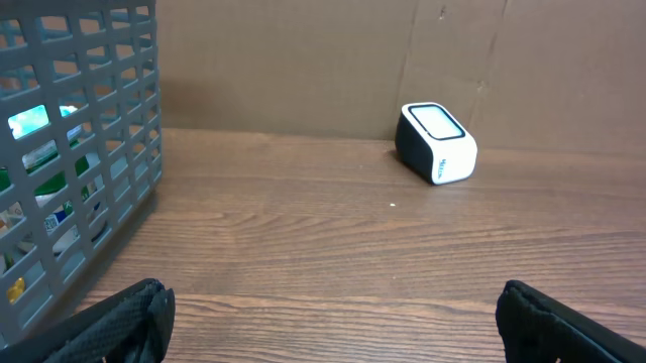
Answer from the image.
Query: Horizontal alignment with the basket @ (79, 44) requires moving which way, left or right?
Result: Left
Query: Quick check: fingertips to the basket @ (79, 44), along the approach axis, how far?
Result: 15.7 centimetres
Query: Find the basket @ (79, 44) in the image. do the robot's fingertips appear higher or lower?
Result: Lower
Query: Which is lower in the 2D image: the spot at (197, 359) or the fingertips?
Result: The spot at (197, 359)
